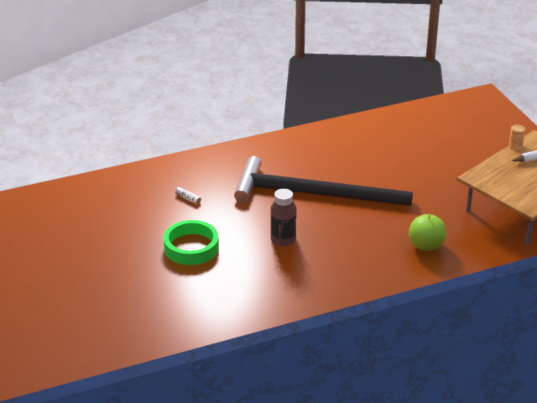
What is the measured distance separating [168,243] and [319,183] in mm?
311

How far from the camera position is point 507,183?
2117mm

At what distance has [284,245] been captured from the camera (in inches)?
82.59

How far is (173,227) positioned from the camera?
6.898 ft

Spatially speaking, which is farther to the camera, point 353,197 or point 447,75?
point 447,75

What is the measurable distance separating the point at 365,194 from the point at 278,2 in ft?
9.18

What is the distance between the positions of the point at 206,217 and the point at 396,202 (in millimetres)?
337

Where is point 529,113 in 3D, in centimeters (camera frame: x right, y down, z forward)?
(89.3, -30.0, 420.3)

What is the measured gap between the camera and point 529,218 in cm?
204.3

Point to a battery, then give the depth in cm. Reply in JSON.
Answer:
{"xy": [188, 196], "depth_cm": 219.6}

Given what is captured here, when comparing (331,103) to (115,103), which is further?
(115,103)

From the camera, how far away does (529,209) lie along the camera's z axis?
2.06 metres

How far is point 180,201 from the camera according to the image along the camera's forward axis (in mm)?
2204

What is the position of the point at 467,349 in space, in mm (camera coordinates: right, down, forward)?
(266, 198, 1642)

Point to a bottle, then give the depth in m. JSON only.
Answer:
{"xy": [284, 218], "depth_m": 2.064}

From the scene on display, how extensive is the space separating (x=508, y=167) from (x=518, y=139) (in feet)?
0.20

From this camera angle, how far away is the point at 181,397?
148.6cm

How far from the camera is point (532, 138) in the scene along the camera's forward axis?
222.9 cm

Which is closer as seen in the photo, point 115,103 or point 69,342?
point 69,342
